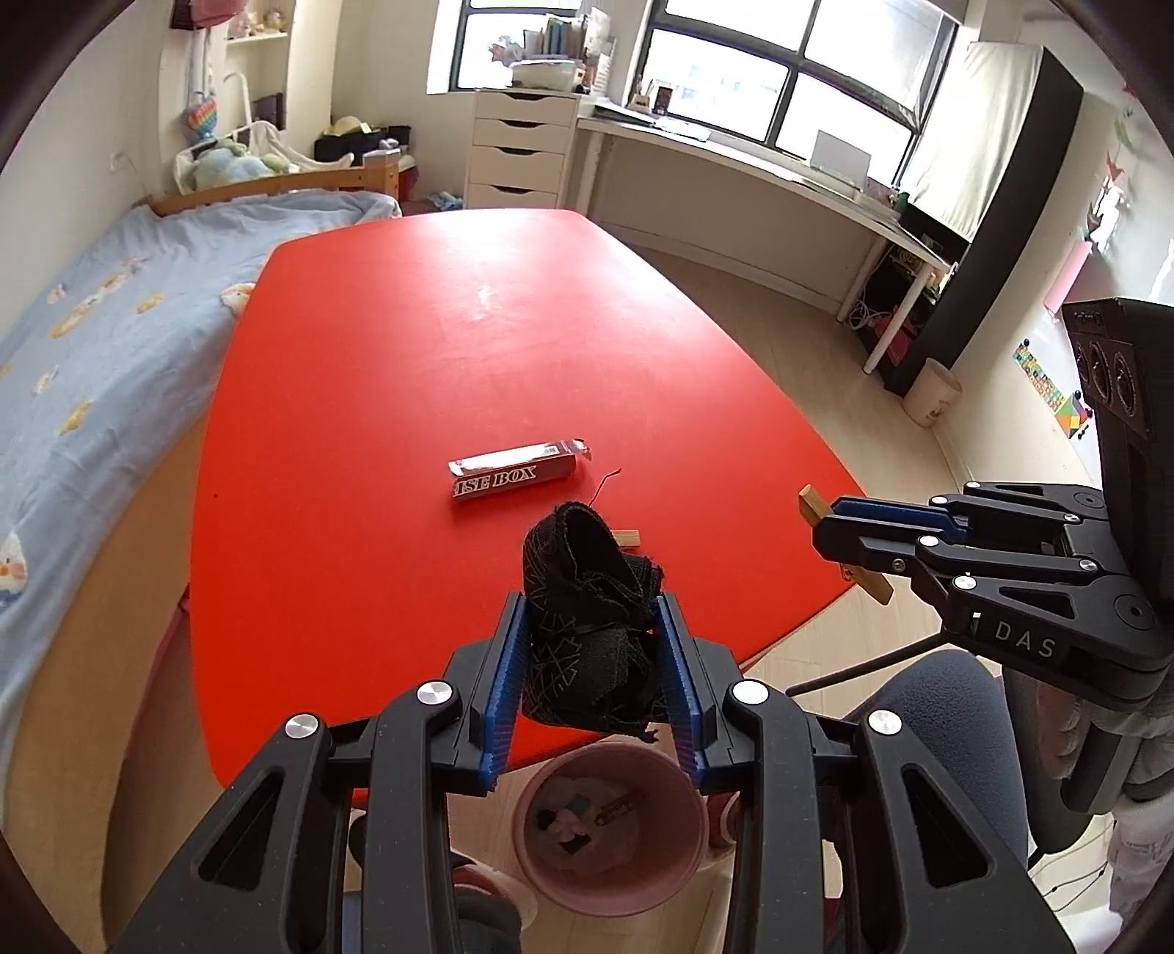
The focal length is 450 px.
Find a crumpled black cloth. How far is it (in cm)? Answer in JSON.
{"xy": [588, 624], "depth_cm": 10.5}
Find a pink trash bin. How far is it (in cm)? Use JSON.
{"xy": [610, 830], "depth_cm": 51.6}
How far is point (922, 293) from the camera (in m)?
1.291
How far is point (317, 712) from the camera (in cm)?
18.0
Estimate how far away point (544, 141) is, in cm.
110.2
